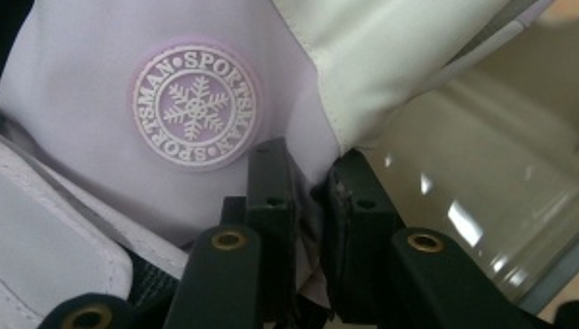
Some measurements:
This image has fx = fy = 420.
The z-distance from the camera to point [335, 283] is 8.4 cm.
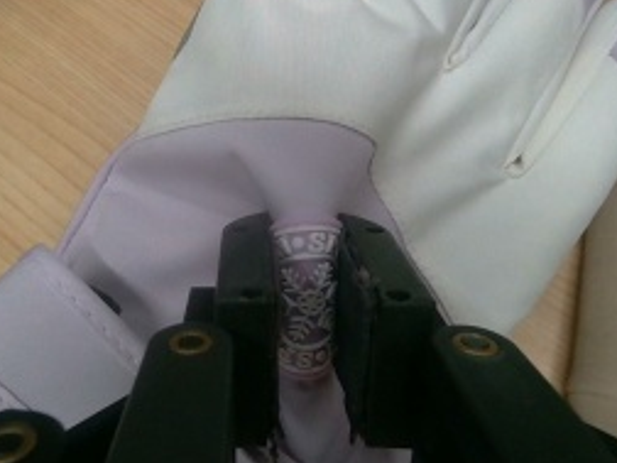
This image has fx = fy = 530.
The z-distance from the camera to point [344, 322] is 9.1 cm.
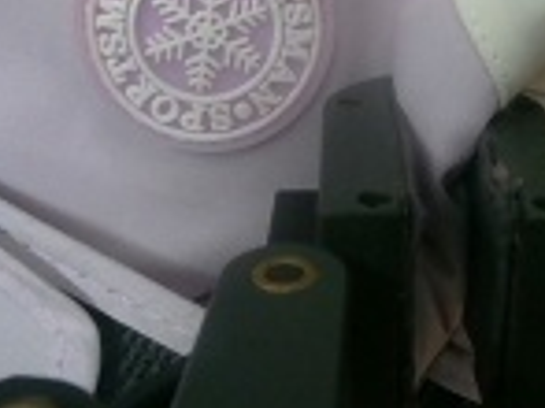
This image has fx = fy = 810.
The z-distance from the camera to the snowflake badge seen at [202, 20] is 9.2 cm.
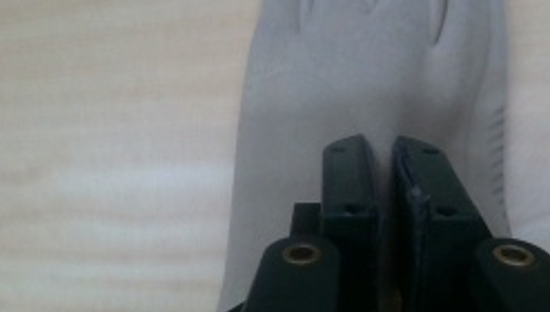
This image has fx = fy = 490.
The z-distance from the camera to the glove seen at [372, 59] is 12.3 cm.
